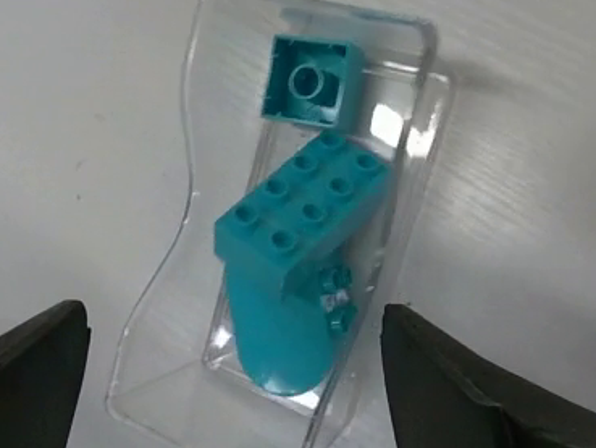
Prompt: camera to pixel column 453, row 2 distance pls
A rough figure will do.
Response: roughly 9 inches

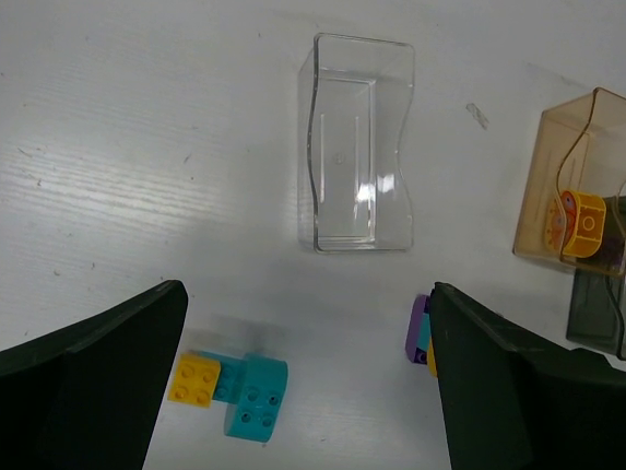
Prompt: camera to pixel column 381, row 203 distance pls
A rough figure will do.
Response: roughly 15 inches

